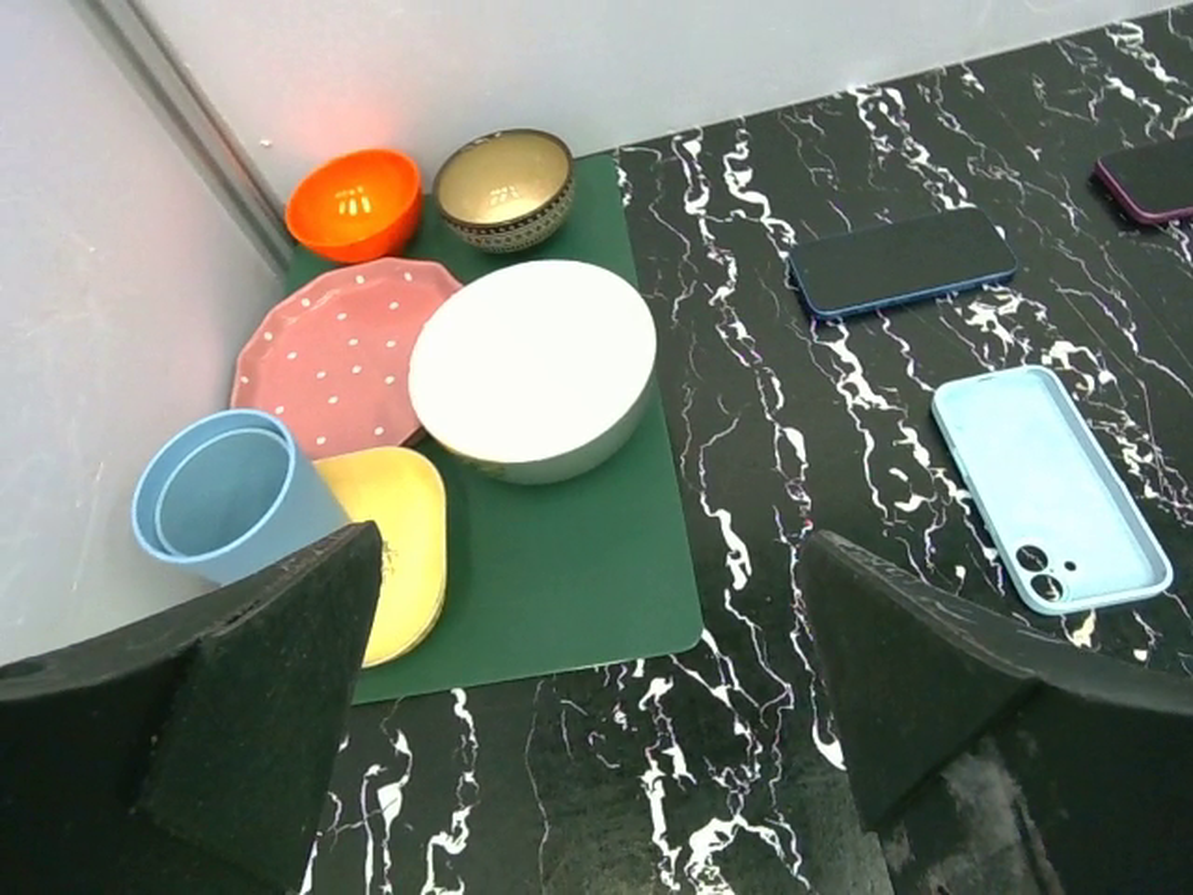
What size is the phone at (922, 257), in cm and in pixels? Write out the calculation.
Real span ~ 15.1 cm
Edges: (794, 285), (1003, 240)
Span in pixels = sqrt((1003 - 794)**2 + (285 - 240)**2) = 214 px
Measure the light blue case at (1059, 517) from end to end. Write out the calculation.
Real span ~ 15.2 cm
Edges: (976, 377), (1110, 603)
Span in pixels = sqrt((1110 - 976)**2 + (603 - 377)**2) = 263 px
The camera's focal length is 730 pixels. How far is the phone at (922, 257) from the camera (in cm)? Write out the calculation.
Depth = focal length * real span / span in pixels = 730 * 15.1 / 214 = 51.5 cm
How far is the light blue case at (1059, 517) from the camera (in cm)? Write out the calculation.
Depth = focal length * real span / span in pixels = 730 * 15.2 / 263 = 42.2 cm
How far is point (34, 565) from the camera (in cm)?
34.6
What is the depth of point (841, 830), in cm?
35.0
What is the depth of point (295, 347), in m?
0.570
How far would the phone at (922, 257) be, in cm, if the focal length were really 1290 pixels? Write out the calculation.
Depth = focal length * real span / span in pixels = 1290 * 15.1 / 214 = 91.0 cm
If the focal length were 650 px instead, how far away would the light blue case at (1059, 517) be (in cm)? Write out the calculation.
Depth = focal length * real span / span in pixels = 650 * 15.2 / 263 = 37.6 cm
